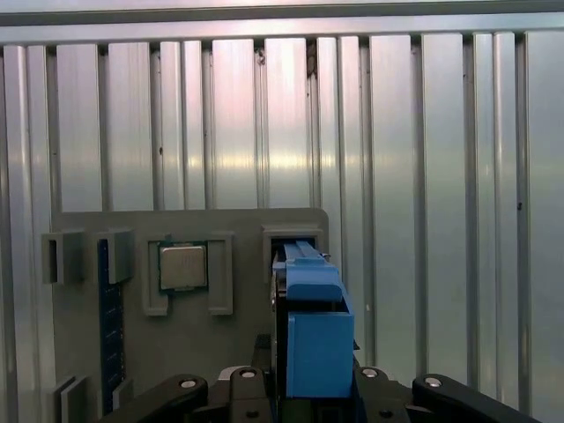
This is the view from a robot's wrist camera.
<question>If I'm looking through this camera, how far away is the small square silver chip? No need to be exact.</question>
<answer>The camera is separated from the small square silver chip by 25 cm.</answer>
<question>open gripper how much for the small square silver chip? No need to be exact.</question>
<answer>The true width of the small square silver chip is 3 cm.</answer>
